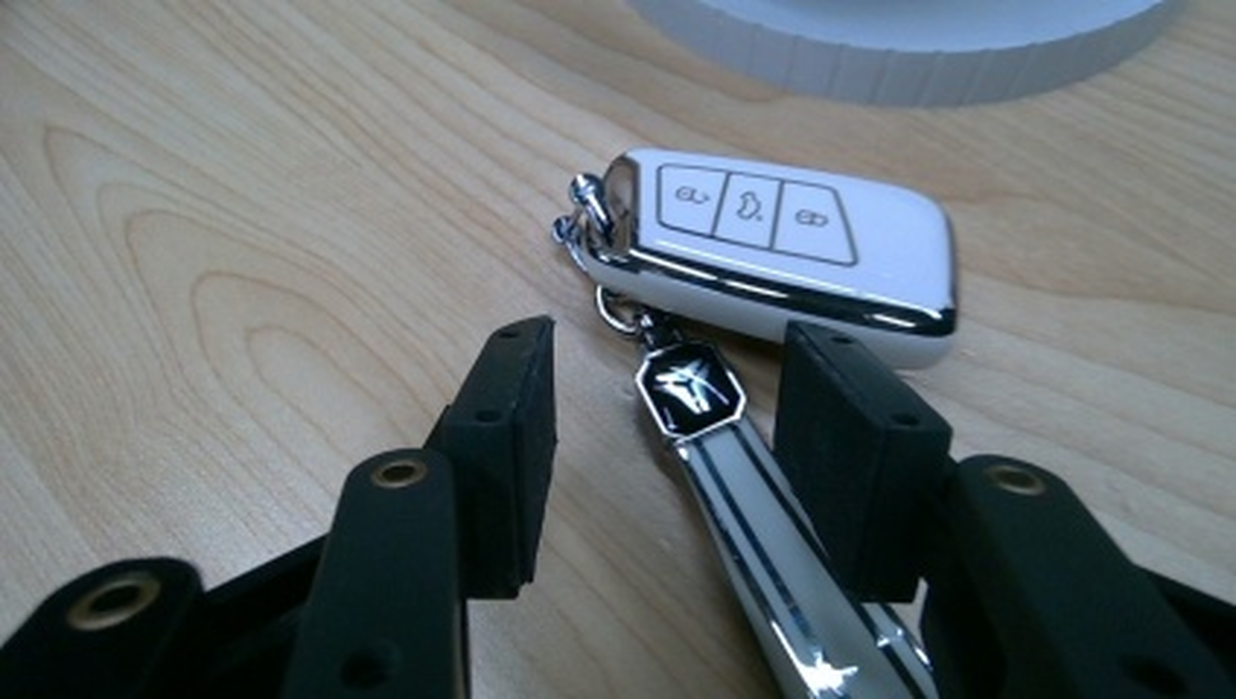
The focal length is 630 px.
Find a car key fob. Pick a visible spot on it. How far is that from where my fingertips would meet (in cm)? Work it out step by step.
Where the fingertips would meet: at (666, 398), depth: about 11.2 cm
Car key fob: at (744, 243), depth: about 10.8 cm
Forward = object depth - fingertip depth = 10.8 - 11.2 = -0.4 cm
Right of the fingertips: about 1.3 cm
Down from the fingertips: about -2.7 cm
Straight-line distance = sqrt(forward^2 + right^2 + down^2) = sqrt((-0.4)^2 + 1.3^2 + (-2.7)^2) = 3.0 cm
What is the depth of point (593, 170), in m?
0.147
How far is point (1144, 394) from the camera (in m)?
0.115
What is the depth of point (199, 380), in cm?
12.9
